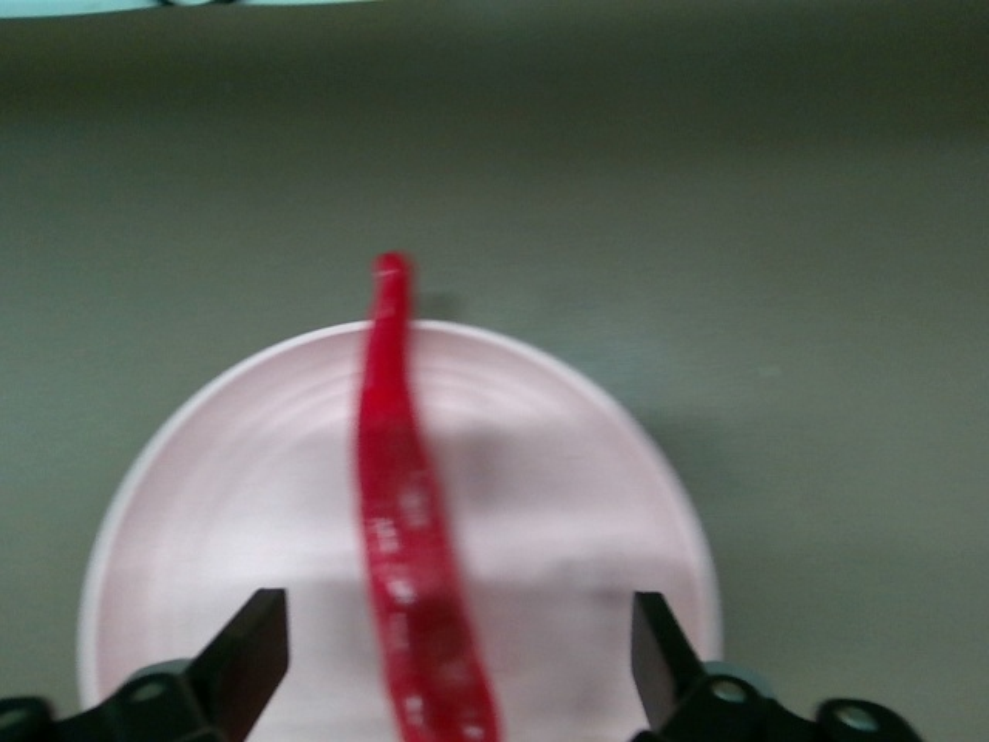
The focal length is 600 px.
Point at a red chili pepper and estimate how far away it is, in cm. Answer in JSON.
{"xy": [435, 671], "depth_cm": 20.2}
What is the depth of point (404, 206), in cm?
22.9
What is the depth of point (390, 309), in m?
0.207
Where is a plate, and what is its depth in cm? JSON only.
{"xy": [572, 517], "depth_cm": 20.7}
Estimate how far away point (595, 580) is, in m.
0.206
